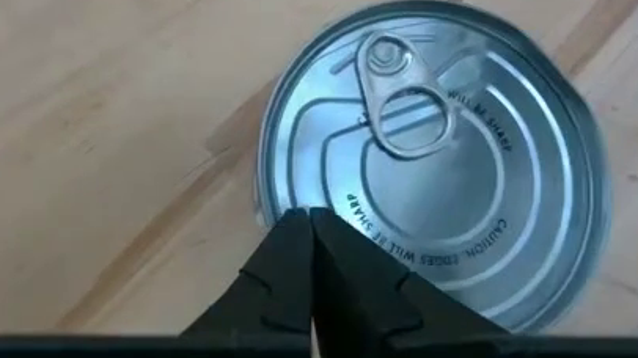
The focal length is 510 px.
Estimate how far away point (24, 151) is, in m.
0.141
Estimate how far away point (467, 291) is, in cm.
13.8
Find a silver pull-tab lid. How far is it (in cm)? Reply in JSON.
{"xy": [393, 71], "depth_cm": 14.7}
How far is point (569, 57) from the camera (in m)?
0.165
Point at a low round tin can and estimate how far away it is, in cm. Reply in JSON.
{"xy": [432, 135], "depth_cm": 14.5}
